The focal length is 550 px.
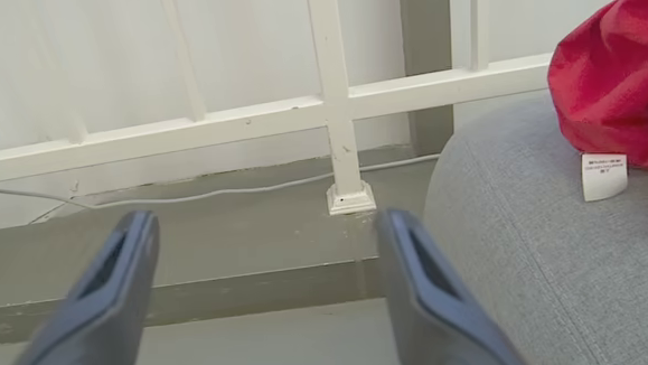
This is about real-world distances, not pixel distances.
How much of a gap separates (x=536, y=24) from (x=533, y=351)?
0.833m

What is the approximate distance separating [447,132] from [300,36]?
32.1 centimetres

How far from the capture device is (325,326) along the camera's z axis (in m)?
0.776

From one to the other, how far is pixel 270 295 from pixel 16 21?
2.289ft

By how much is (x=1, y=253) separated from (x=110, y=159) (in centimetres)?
31.4

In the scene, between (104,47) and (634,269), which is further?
(104,47)

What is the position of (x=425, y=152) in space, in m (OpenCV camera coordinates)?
(0.185, -0.055, 1.050)

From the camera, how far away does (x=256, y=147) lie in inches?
41.93

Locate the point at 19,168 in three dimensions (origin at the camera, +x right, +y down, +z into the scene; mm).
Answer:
(-488, -22, 821)

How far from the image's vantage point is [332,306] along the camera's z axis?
808 mm

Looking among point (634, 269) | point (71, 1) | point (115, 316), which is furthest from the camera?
point (71, 1)

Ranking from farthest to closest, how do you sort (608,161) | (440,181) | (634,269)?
(440,181) → (608,161) → (634,269)

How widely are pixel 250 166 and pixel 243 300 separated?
1.168 ft

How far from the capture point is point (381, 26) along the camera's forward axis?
103.6 centimetres

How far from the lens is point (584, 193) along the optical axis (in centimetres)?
37.5

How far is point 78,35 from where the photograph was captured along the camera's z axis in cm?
97.8

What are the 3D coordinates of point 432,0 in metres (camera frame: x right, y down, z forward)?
(0.178, -0.303, 0.941)

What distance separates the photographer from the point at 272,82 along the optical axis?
1.053 m

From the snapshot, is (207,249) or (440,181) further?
(207,249)

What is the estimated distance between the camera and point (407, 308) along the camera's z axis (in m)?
0.091

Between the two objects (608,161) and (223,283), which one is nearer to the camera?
(608,161)

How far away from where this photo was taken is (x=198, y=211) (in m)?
0.949

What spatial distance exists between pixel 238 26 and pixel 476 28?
428mm
